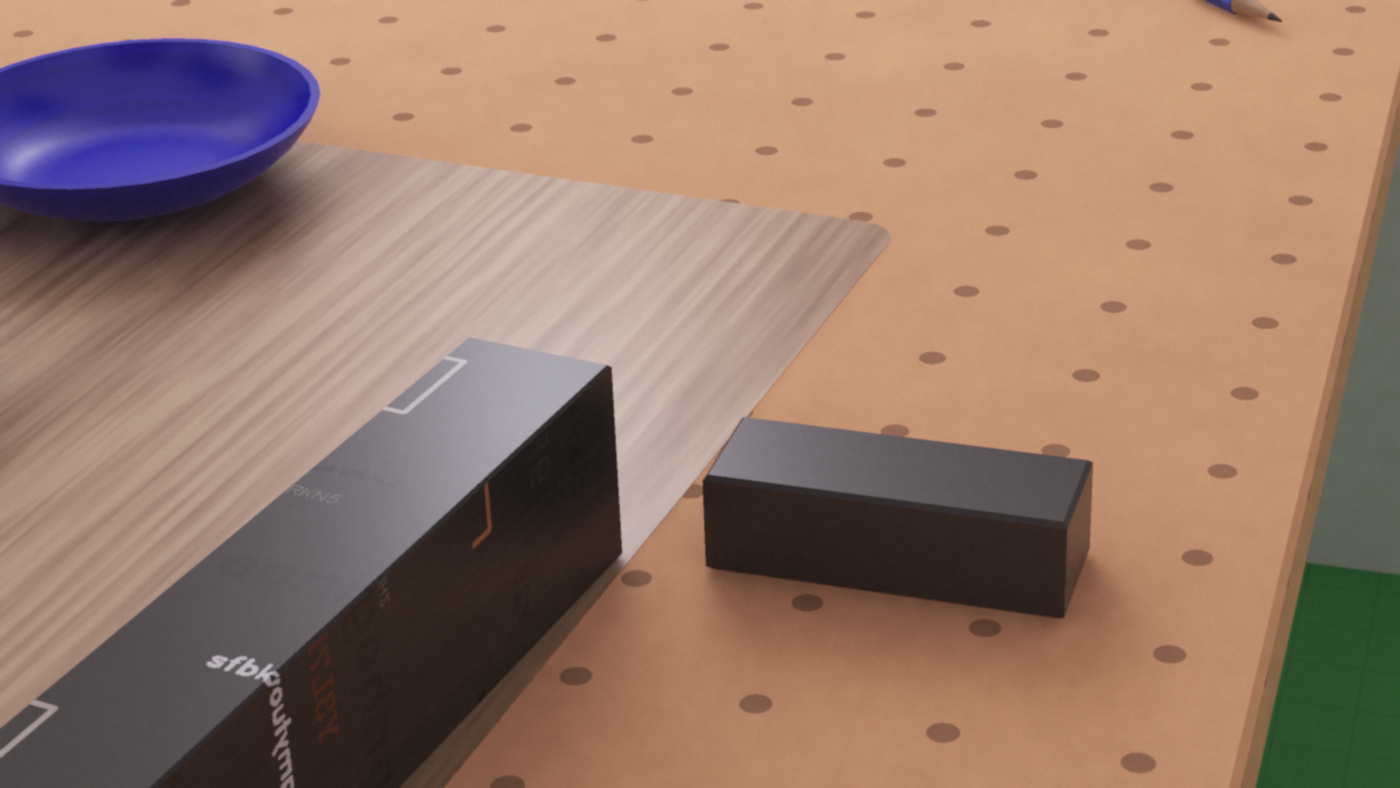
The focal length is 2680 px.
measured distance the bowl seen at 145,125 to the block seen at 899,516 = 36.0 centimeters
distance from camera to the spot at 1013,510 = 59.0 centimeters
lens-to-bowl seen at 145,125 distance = 85.7 centimeters
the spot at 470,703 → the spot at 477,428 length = 5.9 centimeters
